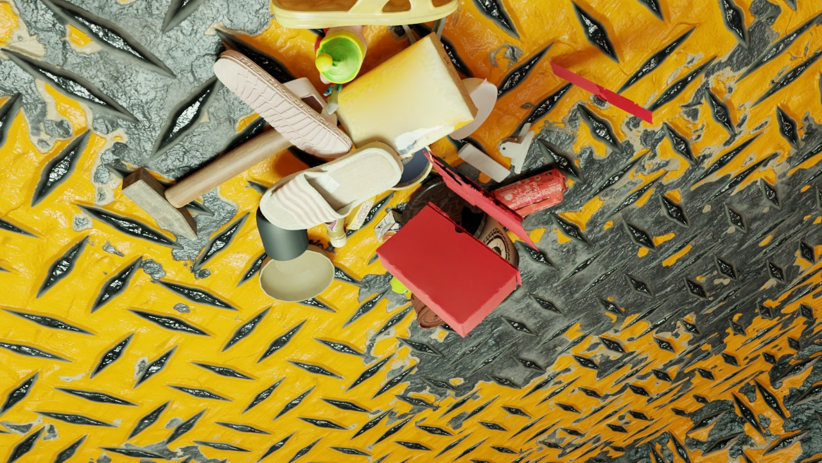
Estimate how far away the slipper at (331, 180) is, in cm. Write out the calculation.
Edge pixels: (264, 216), (401, 162)
Physical size across the view ≈ 23.9 cm
Size in pixels = sqrt((401 - 264)^2 + (216 - 162)^2) = 147 px
Focal length ≈ 590 px
Depth = focal length * physical size / size in pixels = 590 * 23.9 / 147 = 95.9 cm
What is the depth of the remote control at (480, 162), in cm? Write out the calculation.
Edge pixels: (461, 147), (505, 178)
Physical size across the view ≈ 10.6 cm
Size in pixels = sqrt((505 - 461)^2 + (178 - 147)^2) = 54 px
Depth = focal length * physical size / size in pixels = 590 * 10.6 / 54 = 115.8 cm
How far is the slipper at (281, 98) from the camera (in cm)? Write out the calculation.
Edge pixels: (219, 58), (343, 154)
Physical size across the view ≈ 24.6 cm
Size in pixels = sqrt((343 - 219)^2 + (154 - 58)^2) = 157 px
Depth = focal length * physical size / size in pixels = 590 * 24.6 / 157 = 92.4 cm
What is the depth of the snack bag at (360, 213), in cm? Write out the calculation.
Edge pixels: (374, 196), (353, 230)
Physical size across the view ≈ 7.9 cm
Size in pixels = sqrt((374 - 353)^2 + (230 - 196)^2) = 40 px
Depth = focal length * physical size / size in pixels = 590 * 7.9 / 40 = 116.5 cm
